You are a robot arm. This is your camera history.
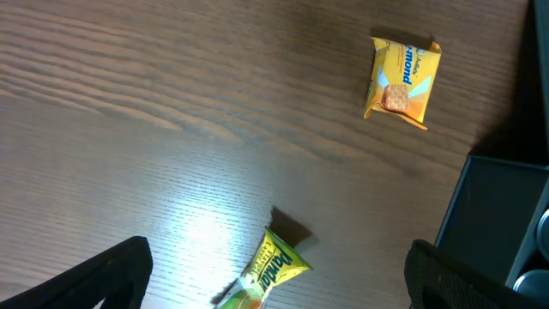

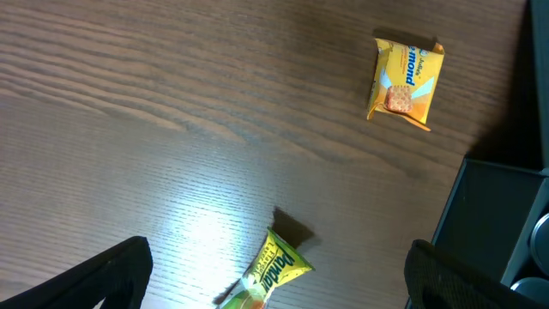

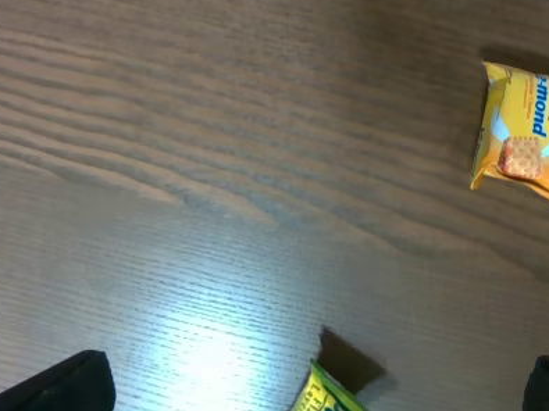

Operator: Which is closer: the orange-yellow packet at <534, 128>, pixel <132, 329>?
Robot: The orange-yellow packet at <534, 128>.
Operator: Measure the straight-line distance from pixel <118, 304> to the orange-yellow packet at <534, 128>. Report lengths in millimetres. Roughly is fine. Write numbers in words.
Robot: Two hundred sixty-three millimetres.
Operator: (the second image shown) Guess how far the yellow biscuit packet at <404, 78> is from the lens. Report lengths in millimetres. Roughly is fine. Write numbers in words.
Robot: Two hundred thirty-five millimetres.
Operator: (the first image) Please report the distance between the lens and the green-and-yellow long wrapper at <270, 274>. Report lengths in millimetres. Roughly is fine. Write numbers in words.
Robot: Two hundred forty-nine millimetres.
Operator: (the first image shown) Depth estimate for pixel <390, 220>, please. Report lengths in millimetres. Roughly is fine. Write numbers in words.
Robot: Two hundred eighty-one millimetres.
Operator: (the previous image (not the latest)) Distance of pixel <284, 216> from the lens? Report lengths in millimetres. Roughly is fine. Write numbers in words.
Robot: Two hundred seventy-nine millimetres.
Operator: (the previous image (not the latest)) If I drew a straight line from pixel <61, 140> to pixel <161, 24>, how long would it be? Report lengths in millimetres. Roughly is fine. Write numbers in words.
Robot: One hundred forty-seven millimetres.
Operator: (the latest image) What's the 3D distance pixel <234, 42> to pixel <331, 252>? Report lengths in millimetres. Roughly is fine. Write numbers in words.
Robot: One hundred thirty-seven millimetres.
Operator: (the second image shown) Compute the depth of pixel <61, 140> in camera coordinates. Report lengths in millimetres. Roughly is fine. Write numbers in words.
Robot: Two hundred sixty-six millimetres.
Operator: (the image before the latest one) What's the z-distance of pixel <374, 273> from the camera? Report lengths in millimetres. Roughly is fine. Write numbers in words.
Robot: Two hundred eighty-eight millimetres.
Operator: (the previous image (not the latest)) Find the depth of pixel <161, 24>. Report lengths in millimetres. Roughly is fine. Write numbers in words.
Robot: Two hundred fifty-three millimetres.
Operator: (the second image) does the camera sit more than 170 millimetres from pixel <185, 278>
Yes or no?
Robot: Yes.
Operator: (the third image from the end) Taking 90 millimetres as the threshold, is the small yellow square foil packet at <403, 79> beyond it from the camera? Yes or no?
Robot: Yes.
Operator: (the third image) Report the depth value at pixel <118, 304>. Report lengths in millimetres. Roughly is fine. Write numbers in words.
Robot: Two hundred eighty-seven millimetres.
